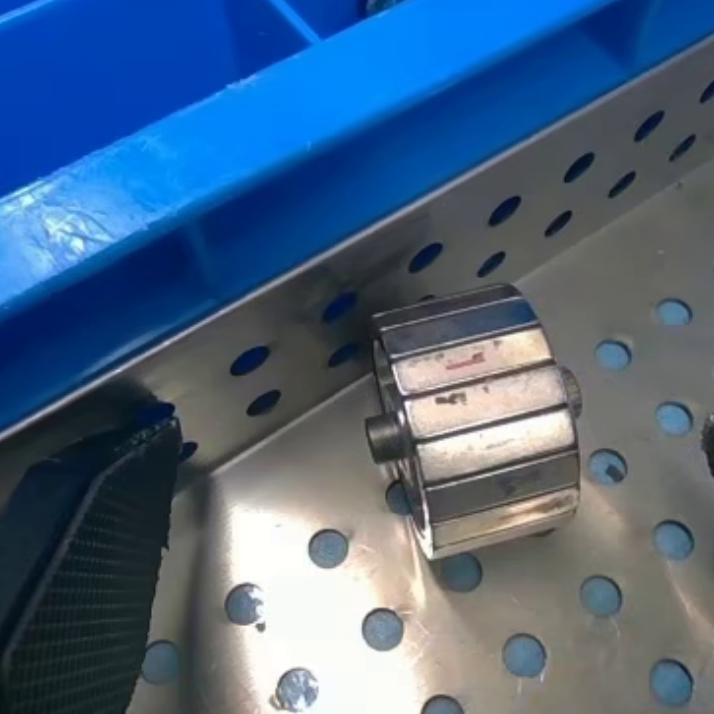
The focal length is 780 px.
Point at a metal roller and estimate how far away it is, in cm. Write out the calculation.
Position in the image: (473, 429)
Edges: (443, 297), (504, 539)
Apparent size = √((504 − 443)² + (539 − 297)²) = 250 px
True size ≈ 3.6 cm
Distance = focal length × true size / apparent size = 780 × 3.6 / 250 = 11.2 cm
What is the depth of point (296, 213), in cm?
9.0
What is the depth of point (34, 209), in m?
0.075
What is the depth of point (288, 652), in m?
0.116
